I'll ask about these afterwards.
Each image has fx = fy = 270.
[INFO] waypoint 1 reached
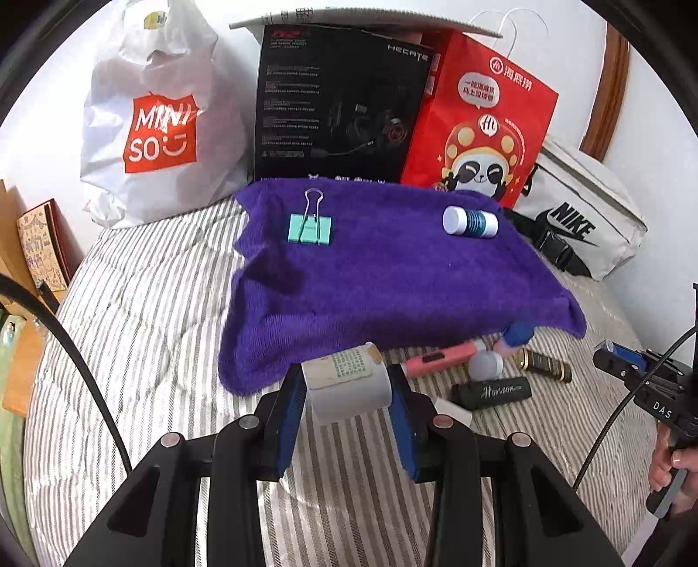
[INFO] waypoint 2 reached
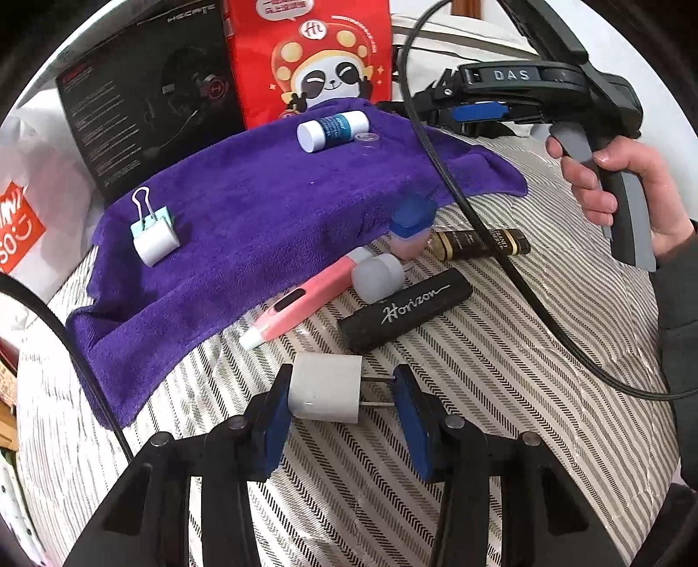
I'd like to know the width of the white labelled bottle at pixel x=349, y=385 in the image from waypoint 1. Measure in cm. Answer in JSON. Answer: {"estimate_cm": 3.2}
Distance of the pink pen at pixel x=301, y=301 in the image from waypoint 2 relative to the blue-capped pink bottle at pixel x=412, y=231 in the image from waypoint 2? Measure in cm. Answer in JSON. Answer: {"estimate_cm": 7.3}
